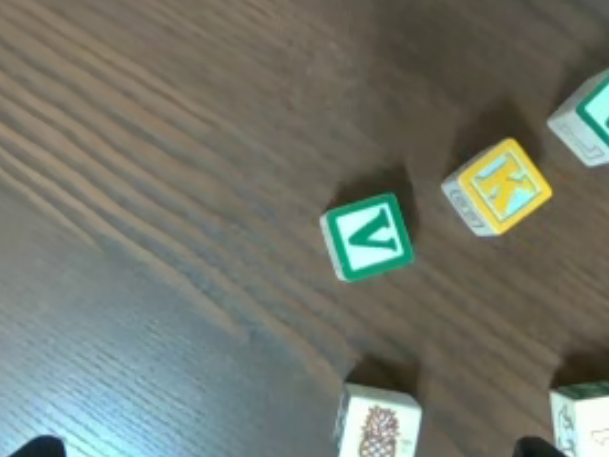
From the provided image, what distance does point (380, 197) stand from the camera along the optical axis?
0.976 ft

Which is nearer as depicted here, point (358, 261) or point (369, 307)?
point (358, 261)

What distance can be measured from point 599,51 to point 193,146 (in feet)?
0.634

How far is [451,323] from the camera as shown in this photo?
32.8 centimetres

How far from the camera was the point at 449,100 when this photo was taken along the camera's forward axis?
332 millimetres

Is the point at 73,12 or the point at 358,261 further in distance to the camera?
the point at 73,12

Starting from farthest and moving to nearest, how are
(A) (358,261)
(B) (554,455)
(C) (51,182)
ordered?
(C) (51,182)
(A) (358,261)
(B) (554,455)

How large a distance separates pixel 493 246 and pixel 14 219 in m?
0.217

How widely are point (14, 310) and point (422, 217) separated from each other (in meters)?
0.189

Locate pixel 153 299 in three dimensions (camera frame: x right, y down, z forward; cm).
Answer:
(-6.8, 3.2, 32.0)

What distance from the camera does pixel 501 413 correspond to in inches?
12.90

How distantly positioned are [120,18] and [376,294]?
17.1cm

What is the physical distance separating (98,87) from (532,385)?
0.785 ft

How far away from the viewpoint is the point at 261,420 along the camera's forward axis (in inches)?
12.65

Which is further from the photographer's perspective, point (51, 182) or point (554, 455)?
point (51, 182)

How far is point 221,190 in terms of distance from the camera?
324mm

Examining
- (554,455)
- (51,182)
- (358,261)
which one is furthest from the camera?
(51,182)

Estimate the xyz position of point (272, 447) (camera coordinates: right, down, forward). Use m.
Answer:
(-0.015, 0.098, 0.321)

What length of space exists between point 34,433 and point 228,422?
0.284ft

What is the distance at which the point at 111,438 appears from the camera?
317 millimetres

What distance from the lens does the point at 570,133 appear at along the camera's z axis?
322 millimetres

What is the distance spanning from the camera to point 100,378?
1.042ft

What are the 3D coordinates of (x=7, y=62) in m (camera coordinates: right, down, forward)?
(-0.135, -0.075, 0.321)
